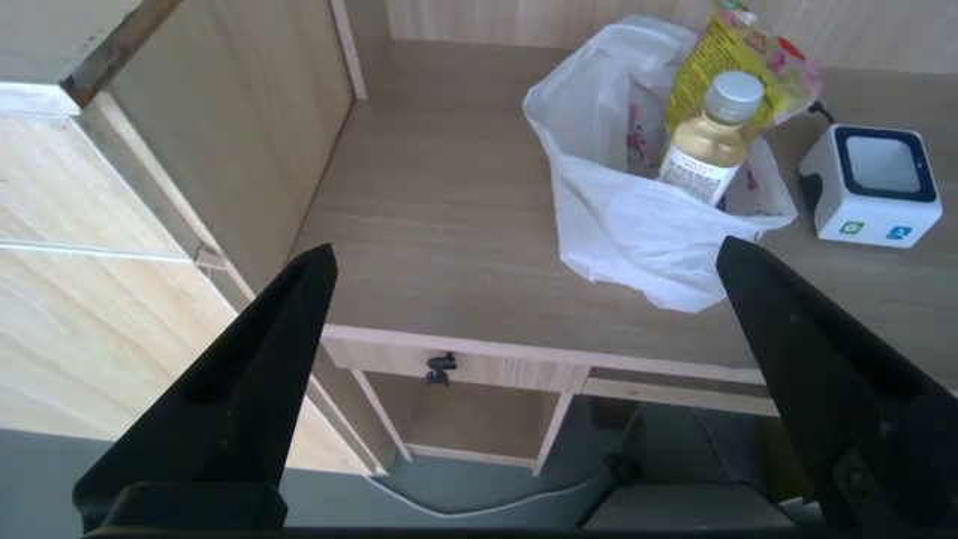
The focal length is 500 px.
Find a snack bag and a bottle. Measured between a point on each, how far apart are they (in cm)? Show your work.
Snack bag: pixel (740, 47), depth ≈ 46.4 cm
Bottle: pixel (707, 154), depth ≈ 41.2 cm
Gap in the image plane ≈ 12.7 cm
Depth gap = 46.4 - 41.2 = 5.2 cm
Distance = √(gap in the image plane² + depth gap²) = √(12.7² + 5.2²) = 13.7 cm
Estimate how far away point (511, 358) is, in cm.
51.1
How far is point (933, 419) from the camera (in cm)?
7.5
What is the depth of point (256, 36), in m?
0.412
